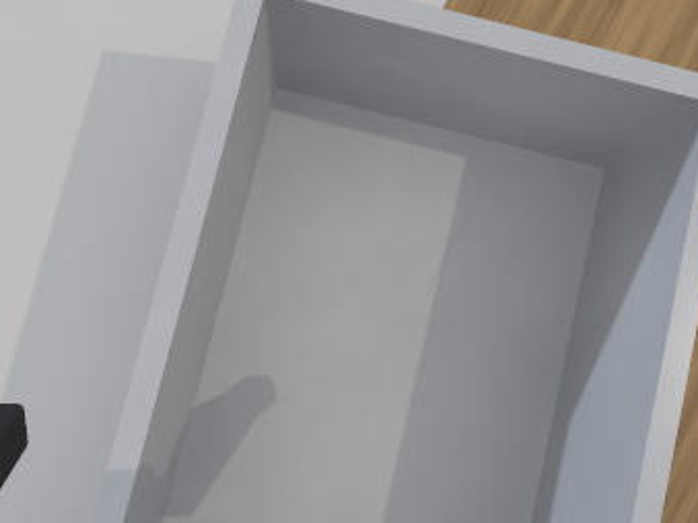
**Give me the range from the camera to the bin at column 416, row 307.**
27.6 centimeters

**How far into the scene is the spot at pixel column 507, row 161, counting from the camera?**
28.1 centimeters

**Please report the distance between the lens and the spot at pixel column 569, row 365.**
27.0 centimeters

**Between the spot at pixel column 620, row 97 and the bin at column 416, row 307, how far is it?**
8.8 centimeters

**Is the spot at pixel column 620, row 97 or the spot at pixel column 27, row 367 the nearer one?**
the spot at pixel column 620, row 97

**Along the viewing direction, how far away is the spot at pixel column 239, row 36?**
20.3 centimeters

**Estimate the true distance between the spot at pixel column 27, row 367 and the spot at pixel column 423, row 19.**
15.0 centimeters

